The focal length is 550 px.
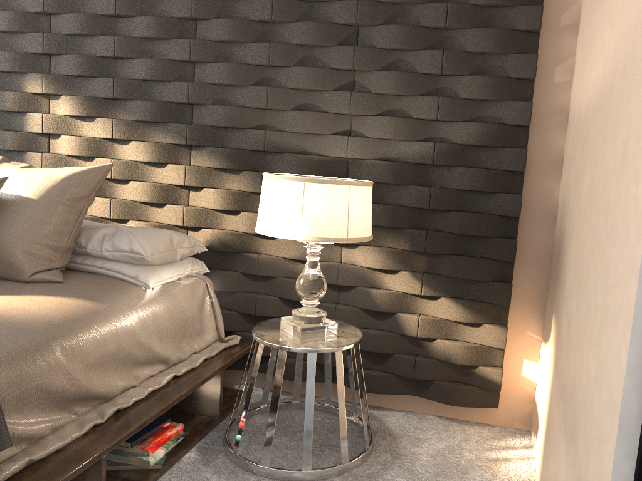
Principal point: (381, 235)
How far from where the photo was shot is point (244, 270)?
106 inches

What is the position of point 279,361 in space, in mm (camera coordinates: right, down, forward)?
(-381, 474, 2062)

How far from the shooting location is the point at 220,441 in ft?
7.40

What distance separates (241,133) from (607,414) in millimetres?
2065

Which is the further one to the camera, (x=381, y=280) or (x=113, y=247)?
(x=381, y=280)

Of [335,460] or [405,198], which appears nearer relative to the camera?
[335,460]

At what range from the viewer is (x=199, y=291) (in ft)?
8.29

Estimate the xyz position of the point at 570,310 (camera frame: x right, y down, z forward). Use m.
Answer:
(0.61, 0.25, 1.78)

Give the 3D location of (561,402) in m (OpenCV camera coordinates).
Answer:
(0.58, 0.54, 1.78)

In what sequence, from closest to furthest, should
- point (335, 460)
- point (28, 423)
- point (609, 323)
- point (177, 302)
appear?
point (609, 323)
point (28, 423)
point (335, 460)
point (177, 302)

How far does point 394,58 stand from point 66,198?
58.7 inches

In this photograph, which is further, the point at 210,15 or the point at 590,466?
the point at 210,15

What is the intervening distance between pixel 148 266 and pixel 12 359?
0.81m

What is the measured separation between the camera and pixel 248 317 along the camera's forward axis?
2736 millimetres

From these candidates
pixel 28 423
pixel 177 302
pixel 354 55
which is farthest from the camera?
pixel 354 55

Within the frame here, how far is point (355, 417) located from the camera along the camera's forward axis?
2506mm

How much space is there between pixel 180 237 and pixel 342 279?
77cm

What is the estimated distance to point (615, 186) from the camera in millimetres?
1314

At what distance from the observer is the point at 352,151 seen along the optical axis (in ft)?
8.27

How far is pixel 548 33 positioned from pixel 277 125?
4.23 feet

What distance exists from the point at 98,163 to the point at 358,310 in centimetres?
151

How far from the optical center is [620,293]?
1.15 meters

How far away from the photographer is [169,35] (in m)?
2.64
